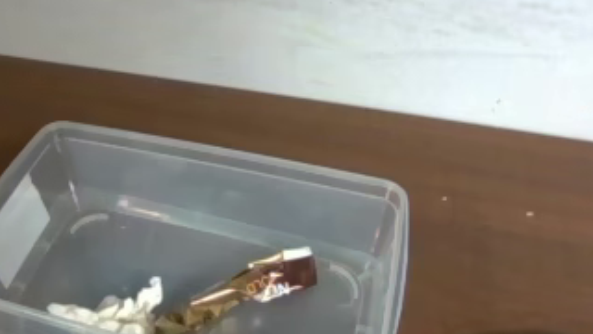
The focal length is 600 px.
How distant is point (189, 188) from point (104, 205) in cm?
9.8

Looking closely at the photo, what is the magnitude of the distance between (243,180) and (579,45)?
35.1 centimetres

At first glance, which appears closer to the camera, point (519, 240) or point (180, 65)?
point (519, 240)

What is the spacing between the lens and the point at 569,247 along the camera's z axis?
581 millimetres

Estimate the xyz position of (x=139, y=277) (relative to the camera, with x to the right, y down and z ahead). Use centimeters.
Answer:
(-13.9, 9.8, 51.8)

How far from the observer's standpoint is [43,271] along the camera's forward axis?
1.688 feet

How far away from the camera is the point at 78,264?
0.523 metres

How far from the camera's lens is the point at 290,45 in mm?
671

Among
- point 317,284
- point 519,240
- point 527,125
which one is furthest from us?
point 527,125

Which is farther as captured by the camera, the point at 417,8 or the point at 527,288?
the point at 417,8

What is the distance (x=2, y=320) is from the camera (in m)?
0.398

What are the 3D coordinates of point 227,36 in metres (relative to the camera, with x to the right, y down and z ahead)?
(-0.079, -0.145, 0.677)

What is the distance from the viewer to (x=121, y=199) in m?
0.563

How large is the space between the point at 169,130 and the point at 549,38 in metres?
0.393

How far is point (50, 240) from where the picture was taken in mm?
532

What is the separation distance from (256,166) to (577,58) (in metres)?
0.342

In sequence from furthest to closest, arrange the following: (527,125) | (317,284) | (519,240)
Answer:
(527,125)
(519,240)
(317,284)

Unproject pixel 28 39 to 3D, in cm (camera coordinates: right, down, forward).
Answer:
(-33.7, -16.1, 73.0)

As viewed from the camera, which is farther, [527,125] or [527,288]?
[527,125]

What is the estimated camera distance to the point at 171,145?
510 mm

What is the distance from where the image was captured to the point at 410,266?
55.4 cm

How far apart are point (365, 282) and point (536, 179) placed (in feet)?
0.754

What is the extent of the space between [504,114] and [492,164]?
6.5 cm
